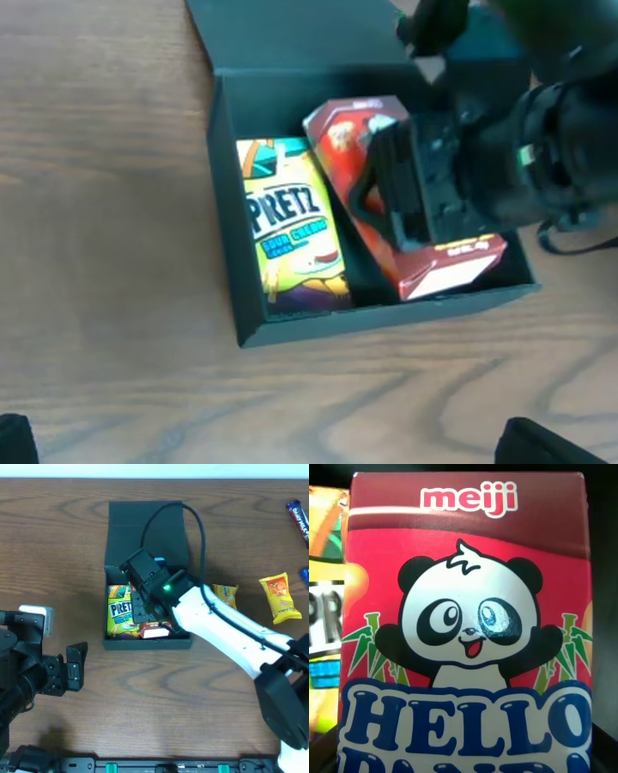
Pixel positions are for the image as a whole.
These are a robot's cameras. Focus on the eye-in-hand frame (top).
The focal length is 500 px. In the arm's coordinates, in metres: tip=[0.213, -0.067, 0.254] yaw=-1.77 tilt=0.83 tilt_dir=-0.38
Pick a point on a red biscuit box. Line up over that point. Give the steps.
Red biscuit box: pixel (348, 140)
Spot straight below the gripper: (182, 451)
Offset right in the image ≈ 0.098 m
Offset up in the image ≈ 0.202 m
Image right, in the arm's axes = (cos(yaw), sin(yaw)) = (cos(-1.77), sin(-1.77)) = (-0.198, -0.980)
Image up, in the arm's axes = (-sin(yaw), cos(yaw)) = (0.980, -0.198)
Move = offset right × image right + offset up × image up = 0.098 × (-0.198, -0.980) + 0.202 × (0.980, -0.198) = (0.179, -0.136) m
New position = tip + move = (0.213, -0.067) + (0.179, -0.136) = (0.392, -0.203) m
Distance to move = √(0.179² + (-0.136)²) = 0.225 m
Lined up before the move (within 0.02 m)? 0.225 ≥ 0.02, so no
